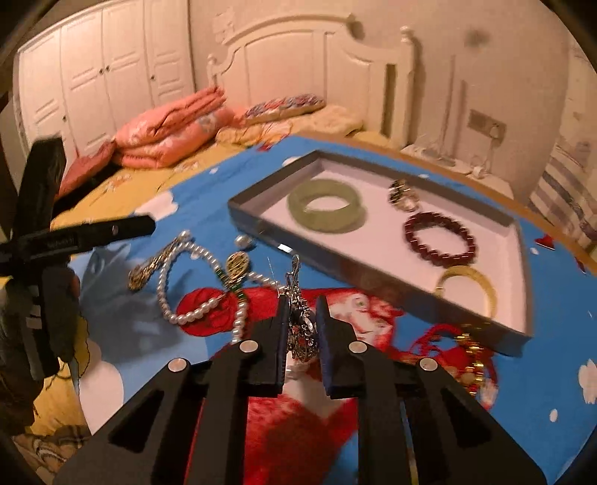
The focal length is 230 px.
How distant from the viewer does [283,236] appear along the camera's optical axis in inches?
7.50

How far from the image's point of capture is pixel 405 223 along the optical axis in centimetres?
21.4

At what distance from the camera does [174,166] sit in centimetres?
85.3

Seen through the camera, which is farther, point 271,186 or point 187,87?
point 187,87

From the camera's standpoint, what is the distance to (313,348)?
0.114 m

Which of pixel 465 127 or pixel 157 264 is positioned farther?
pixel 465 127

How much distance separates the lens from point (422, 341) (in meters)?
0.135

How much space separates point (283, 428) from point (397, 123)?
1101mm

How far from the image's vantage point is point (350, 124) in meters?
0.908

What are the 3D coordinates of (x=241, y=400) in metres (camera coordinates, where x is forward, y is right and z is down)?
(0.057, -0.018, 0.047)

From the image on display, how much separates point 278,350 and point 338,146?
388mm

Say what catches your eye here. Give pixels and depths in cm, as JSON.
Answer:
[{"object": "gold-and-green ornament", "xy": [237, 266], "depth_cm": 19.0}, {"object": "silver filigree pendant", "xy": [300, 328], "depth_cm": 11.4}]

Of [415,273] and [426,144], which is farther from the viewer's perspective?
[426,144]

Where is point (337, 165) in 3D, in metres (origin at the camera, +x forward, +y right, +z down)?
(0.308, 0.053, -0.115)

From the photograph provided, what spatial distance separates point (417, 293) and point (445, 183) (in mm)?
239

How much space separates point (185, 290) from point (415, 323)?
18.9 cm

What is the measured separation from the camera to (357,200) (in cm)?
22.8

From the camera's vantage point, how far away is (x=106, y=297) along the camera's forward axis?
16.9 cm
